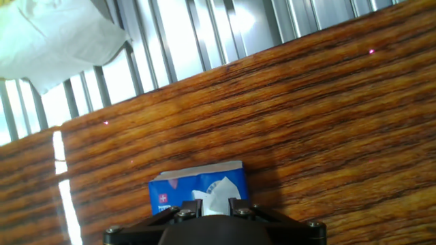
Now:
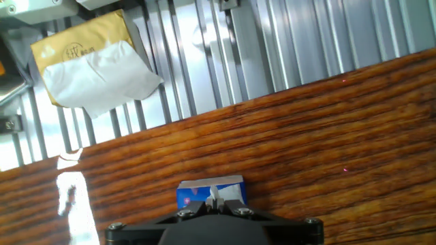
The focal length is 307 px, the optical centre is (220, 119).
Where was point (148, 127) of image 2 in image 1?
[113, 102]
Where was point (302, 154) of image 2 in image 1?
[325, 126]
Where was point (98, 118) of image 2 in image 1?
[48, 94]
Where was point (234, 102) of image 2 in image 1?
[227, 61]
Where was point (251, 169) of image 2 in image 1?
[254, 152]
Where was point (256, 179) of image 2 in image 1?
[262, 165]
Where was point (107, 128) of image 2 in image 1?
[61, 107]
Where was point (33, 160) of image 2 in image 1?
out of view
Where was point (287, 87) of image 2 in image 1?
[298, 35]
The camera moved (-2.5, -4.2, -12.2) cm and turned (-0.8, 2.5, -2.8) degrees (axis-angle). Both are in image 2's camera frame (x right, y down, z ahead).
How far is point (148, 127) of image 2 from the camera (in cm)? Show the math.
In image 1: (113, 102)
Lens distortion: small
With the camera's turn undone = (113, 102) rotated by (0.8, -2.5, 2.8) degrees = (99, 92)
Disparity in x = 99 - 148 = -49 px
Pixels from centre = 99 - 220 = -121 px
Depth = (focal length * move right - pixels from centre * move ahead) / disparity = (307 * (-2.5) - (-121) * (-12.2)) / (-49) = (-767.5 - 1476.2) / (-49) = -2243.7 / (-49) = 45.8 cm
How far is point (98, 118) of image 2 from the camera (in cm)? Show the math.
In image 1: (48, 94)
Lens distortion: small
With the camera's turn undone = (48, 94) rotated by (0.8, -2.5, 2.8) degrees = (31, 80)
Disparity in x = 31 - 98 = -67 px
Pixels from centre = 31 - 220 = -189 px
Depth = (focal length * move right - pixels from centre * move ahead) / disparity = (307 * (-2.5) - (-189) * (-12.2)) / (-67) = (-767.5 - 2305.8) / (-67) = -3073.3 / (-67) = 45.9 cm
